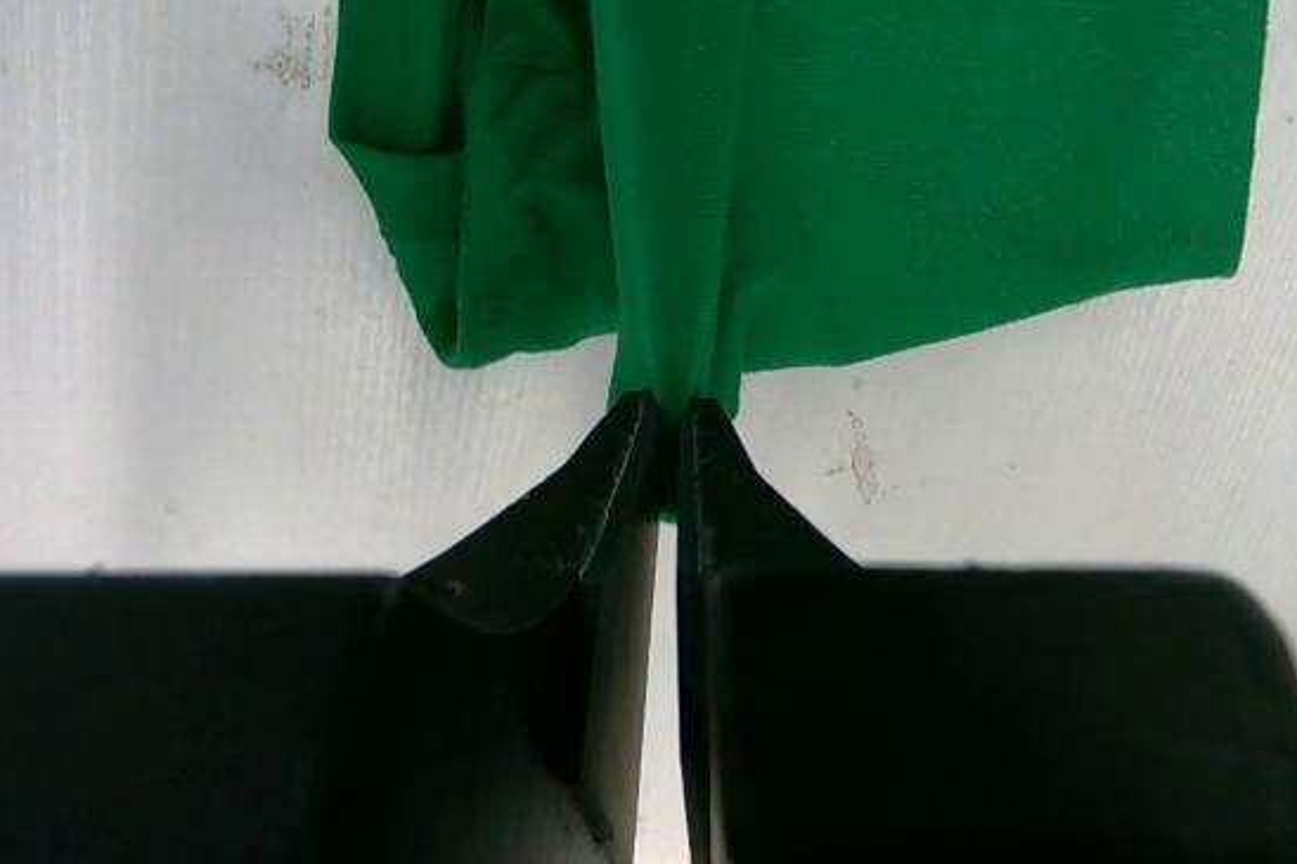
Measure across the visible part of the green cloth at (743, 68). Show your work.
Actual size: about 21.5 cm
Edge pixels: (337, 68), (1260, 68)
Size in pixels = 1260 - 337 = 923 px
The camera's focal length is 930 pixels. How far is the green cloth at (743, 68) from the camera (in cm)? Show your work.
Depth = focal length * actual size / size in pixels = 930 * 21.5 / 923 = 21.7 cm
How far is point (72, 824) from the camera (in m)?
0.03
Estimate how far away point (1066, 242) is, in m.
0.23
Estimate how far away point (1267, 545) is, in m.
0.29
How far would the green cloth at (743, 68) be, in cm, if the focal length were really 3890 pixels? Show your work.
Depth = focal length * actual size / size in pixels = 3890 * 21.5 / 923 = 90.6 cm
